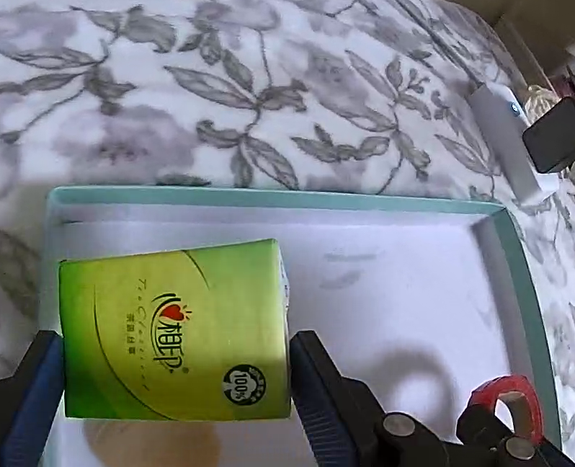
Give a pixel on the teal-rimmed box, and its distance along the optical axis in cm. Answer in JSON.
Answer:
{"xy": [522, 279], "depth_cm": 27.5}

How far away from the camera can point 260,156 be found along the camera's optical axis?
25.4cm

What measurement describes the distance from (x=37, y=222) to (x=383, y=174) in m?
0.214

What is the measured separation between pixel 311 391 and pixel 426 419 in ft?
0.529

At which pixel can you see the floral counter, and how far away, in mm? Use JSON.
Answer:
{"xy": [102, 55], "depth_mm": 239}

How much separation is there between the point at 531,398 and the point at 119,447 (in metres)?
0.198

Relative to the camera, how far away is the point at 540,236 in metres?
0.352

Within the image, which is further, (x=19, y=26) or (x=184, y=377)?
(x=19, y=26)

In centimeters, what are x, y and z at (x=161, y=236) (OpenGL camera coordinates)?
(-6.0, -0.2, -20.5)

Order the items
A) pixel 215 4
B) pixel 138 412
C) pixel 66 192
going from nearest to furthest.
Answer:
1. pixel 138 412
2. pixel 66 192
3. pixel 215 4

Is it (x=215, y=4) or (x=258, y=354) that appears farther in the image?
(x=215, y=4)

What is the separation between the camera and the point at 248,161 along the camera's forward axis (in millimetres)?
249

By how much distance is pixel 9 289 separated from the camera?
16.6 centimetres

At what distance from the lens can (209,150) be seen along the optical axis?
0.793ft

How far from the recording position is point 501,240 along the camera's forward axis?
291mm

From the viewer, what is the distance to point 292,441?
0.190m

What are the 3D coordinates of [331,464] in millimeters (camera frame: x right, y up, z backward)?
(12, -48, -84)

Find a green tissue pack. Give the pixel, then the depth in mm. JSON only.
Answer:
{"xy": [173, 330], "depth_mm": 103}

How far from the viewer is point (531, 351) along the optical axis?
10.33 inches

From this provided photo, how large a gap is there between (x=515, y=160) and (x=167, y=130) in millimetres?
298
